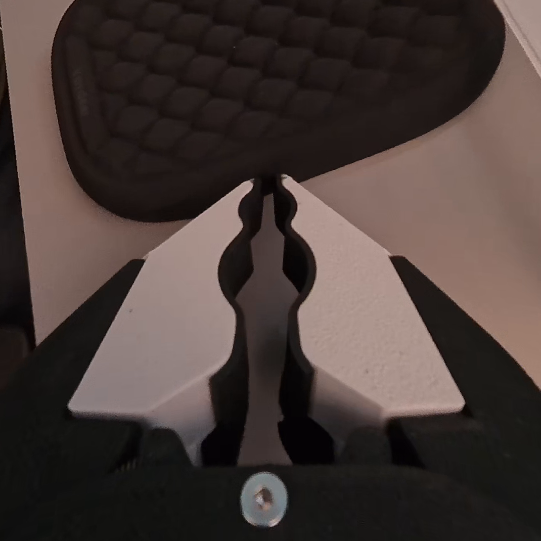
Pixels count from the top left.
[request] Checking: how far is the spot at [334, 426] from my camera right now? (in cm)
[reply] Its depth is about 7.6 centimetres.
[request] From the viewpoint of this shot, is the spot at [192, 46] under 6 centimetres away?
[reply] No
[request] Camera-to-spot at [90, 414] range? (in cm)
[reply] Somewhere near 6.8 centimetres.
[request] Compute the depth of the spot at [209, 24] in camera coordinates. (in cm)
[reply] It's about 15.7 centimetres away.
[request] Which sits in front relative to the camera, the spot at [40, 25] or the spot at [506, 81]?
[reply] It's the spot at [506, 81].
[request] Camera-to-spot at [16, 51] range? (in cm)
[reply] It's about 19.1 centimetres away.
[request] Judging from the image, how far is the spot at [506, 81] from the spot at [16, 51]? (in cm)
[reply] Straight line: 22.8 centimetres.
